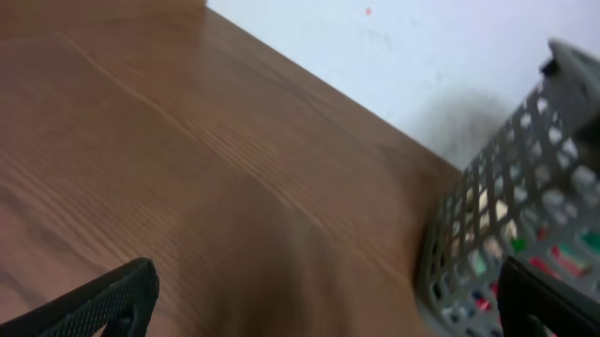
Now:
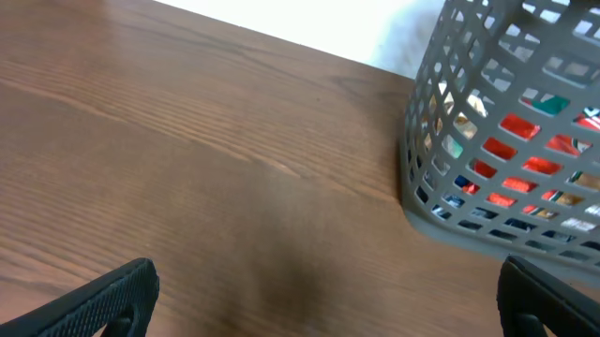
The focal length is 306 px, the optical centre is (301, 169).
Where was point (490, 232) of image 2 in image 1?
out of view
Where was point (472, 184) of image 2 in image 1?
[485, 301]
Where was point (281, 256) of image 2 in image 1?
[296, 307]
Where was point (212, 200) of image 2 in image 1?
[251, 235]
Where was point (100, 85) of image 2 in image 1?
[185, 101]
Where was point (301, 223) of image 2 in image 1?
[321, 280]
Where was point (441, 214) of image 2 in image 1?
[450, 315]
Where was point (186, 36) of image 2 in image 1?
[264, 72]
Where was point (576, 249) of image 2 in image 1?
out of view
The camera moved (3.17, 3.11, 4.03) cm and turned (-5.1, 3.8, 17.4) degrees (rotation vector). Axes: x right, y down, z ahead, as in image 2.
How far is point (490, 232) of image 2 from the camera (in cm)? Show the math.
Same point in image 1: out of view, so can't triangulate
Estimated depth ≈ 30.8 cm
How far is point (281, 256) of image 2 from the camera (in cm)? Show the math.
Same point in image 1: (296, 307)
Lens distortion: small
Without the rotation = (296, 307) rotated by (5.1, -3.8, -17.4) degrees = (313, 274)
Shift in x = 313 - 281 = 32 px
Pixels from centre = 313 - 301 = 12 px
Depth = (focal length · move right - pixels from centre · move ahead) / shift = (306 · 3.17 - 12 · 4.03) / 32 = (970.02 - 48.36) / 32 = 921.66 / 32 = 28.8 cm
